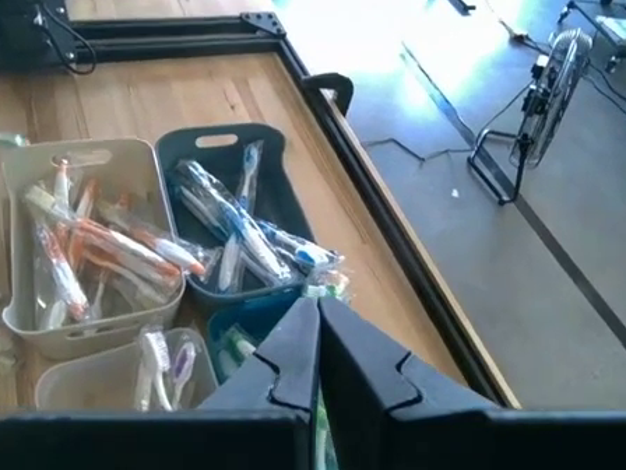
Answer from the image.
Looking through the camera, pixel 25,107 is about 53.5 centimeters away.
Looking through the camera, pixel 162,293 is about 36.5 centimeters away.
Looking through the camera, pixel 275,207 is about 49.3 centimeters away.
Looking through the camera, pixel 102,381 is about 35.2 centimeters away.
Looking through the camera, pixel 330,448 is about 35.3 centimeters away.
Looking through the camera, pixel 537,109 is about 175.9 centimeters away.
